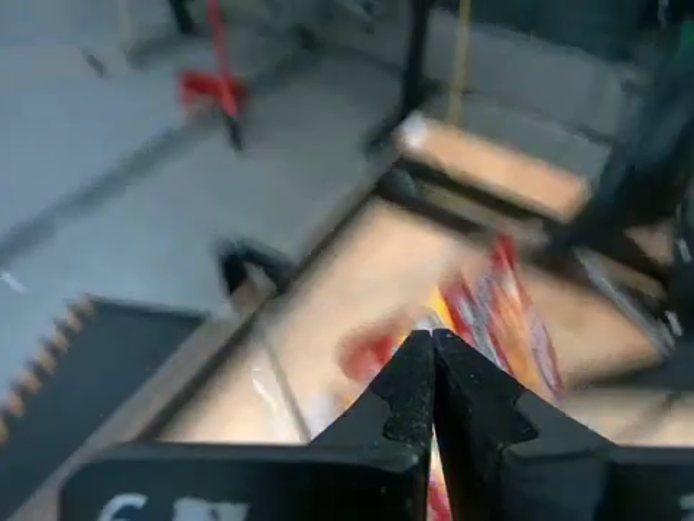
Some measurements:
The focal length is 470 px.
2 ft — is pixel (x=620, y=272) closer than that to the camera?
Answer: Yes
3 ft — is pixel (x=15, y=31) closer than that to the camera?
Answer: No
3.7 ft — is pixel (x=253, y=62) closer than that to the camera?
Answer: No
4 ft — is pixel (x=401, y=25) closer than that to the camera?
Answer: No
